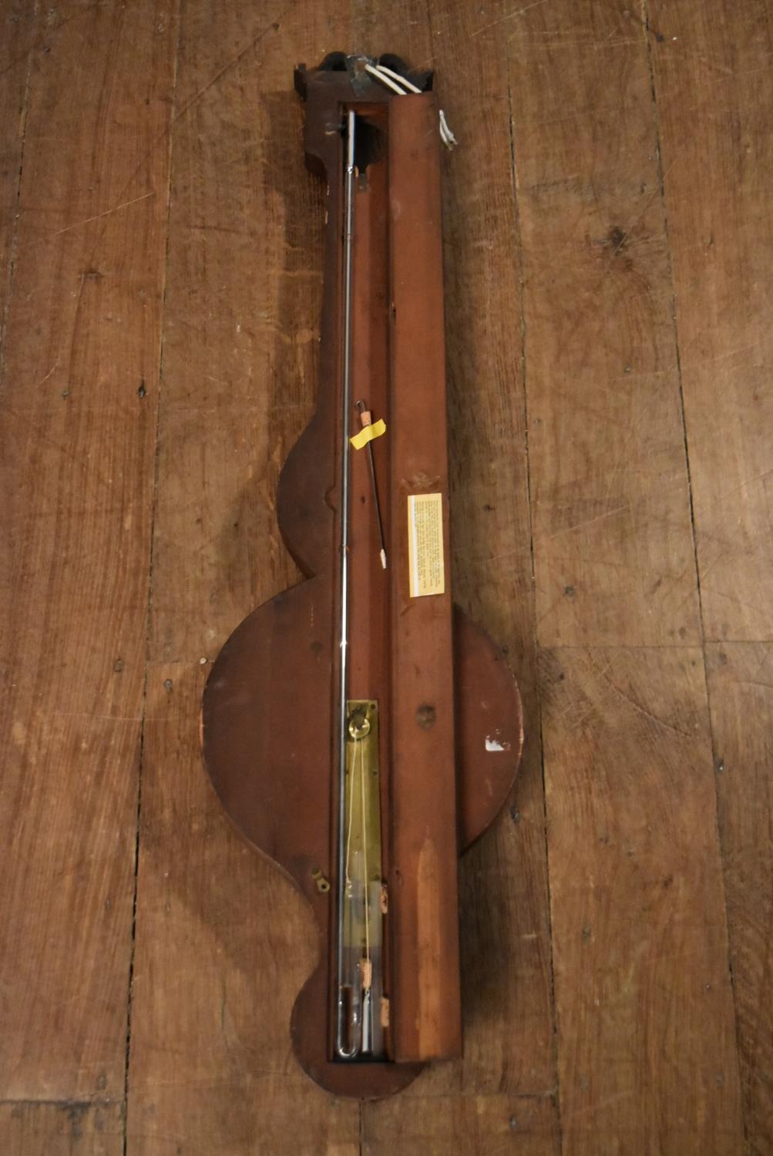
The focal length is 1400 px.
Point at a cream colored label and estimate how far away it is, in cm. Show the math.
Location: (425, 545)
Edges: (424, 494), (426, 593)
Size in the image = sqrt((426 - 424)**2 + (593 - 494)**2) = 99 px
Actual size ~ 9.2 cm
Depth = focal length * actual size / size in the image = 1400 * 9.2 / 99 = 130.1 cm
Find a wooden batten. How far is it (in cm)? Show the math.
Location: (423, 614)
Edges: (416, 101), (430, 1058)
Size in the image = sqrt((430 - 416)**2 + (1058 - 101)**2) = 957 px
Actual size ~ 87.1 cm
Depth = focal length * actual size / size in the image = 1400 * 87.1 / 957 = 127.4 cm
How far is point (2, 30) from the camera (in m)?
1.519
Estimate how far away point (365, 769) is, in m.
1.279
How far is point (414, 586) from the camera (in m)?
1.282
